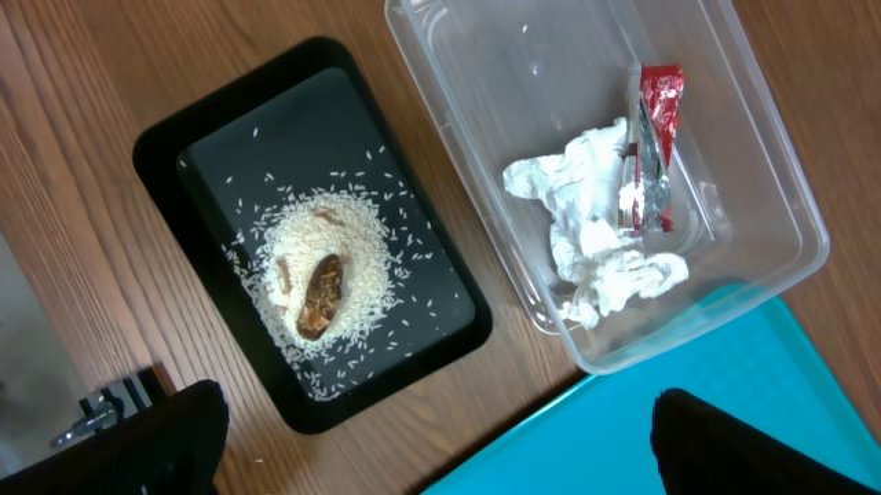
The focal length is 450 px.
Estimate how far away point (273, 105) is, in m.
0.367
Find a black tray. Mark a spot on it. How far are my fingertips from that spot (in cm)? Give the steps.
Where the fingertips would meet: pixel (437, 407), depth ≈ 9.5 cm
Black tray: pixel (300, 101), depth ≈ 36.8 cm
Ahead = object depth - fingertip depth = 36.8 - 9.5 = 27.3 cm
Right of the fingertips ≈ -11.6 cm
Down from the fingertips ≈ -15.6 cm
Distance = sqrt(ahead^2 + right^2 + down^2) = sqrt(27.3^2 + (-11.6)^2 + (-15.6)^2) = 33.5 cm
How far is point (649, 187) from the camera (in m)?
0.335
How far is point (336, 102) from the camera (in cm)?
37.0
